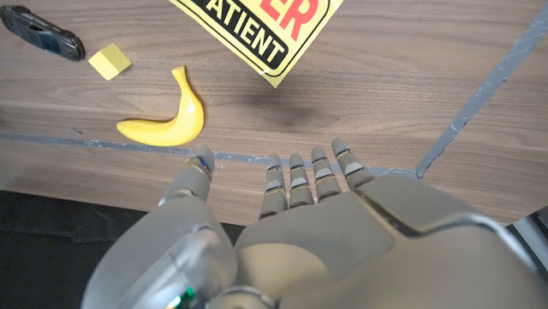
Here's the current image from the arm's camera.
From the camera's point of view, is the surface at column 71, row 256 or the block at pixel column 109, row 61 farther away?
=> surface at column 71, row 256
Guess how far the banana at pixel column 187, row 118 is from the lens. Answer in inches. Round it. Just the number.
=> 10
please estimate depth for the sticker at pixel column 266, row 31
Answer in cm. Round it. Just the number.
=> 20
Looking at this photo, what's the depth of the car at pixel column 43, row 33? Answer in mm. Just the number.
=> 220
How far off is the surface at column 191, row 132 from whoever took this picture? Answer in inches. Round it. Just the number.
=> 11
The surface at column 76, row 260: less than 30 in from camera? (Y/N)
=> Y
